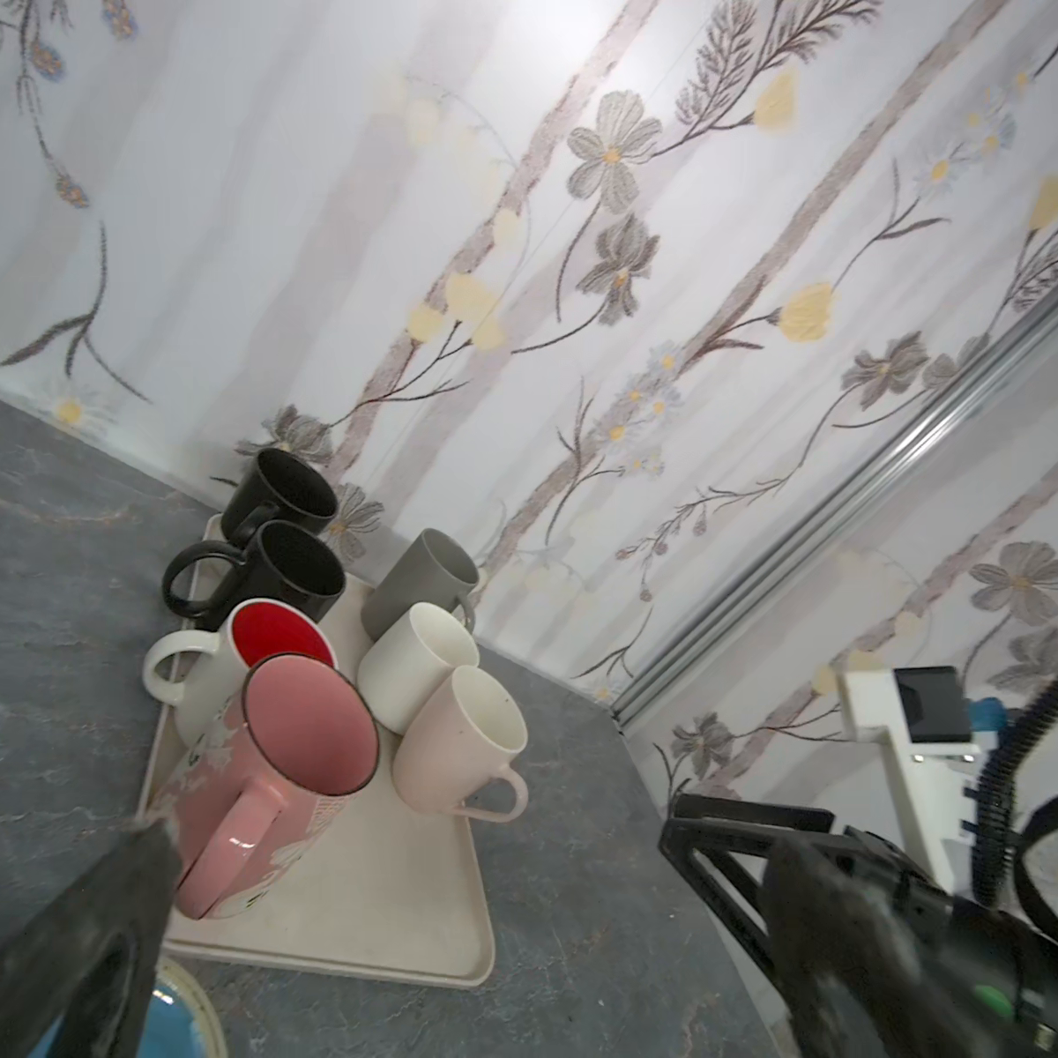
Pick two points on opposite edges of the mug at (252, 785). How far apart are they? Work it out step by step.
Actual size ≈ 7.6 cm
Edge pixels: (201, 738), (313, 841)
Apparent size = √((313 − 201)² + (841 − 738)²) = 152 px
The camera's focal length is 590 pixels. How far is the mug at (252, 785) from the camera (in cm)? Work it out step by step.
Distance = focal length × actual size ÷ apparent size = 590 × 7.6 ÷ 152 = 29.5 cm
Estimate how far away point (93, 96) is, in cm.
46.4
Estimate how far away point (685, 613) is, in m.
0.965
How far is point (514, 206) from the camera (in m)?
0.589
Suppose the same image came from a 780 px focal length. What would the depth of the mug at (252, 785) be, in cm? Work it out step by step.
Distance = focal length × actual size ÷ apparent size = 780 × 7.6 ÷ 152 = 39.0 cm
